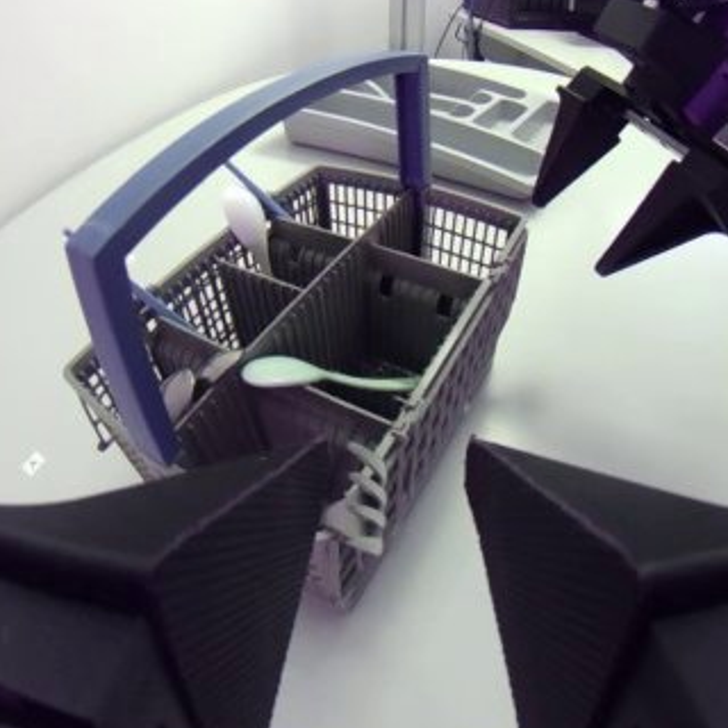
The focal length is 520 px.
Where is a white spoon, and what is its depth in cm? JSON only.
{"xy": [240, 203], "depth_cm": 28.8}
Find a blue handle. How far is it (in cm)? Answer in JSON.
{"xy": [128, 214], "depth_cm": 12.8}
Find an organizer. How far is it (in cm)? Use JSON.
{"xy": [385, 294], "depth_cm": 31.3}
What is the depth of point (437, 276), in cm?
29.2
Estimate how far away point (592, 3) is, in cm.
107.2
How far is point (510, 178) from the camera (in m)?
0.500
